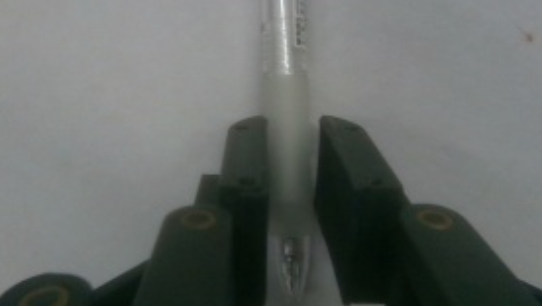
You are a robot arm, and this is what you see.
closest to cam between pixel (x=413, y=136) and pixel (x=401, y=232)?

It's pixel (x=401, y=232).

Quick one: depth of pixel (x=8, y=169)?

Depth: 11.4 centimeters.

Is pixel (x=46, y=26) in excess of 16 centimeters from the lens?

No

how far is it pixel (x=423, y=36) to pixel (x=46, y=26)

Straight line: 10.5 centimeters.

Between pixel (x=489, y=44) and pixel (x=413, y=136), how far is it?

Around 3.3 centimeters, point to point.

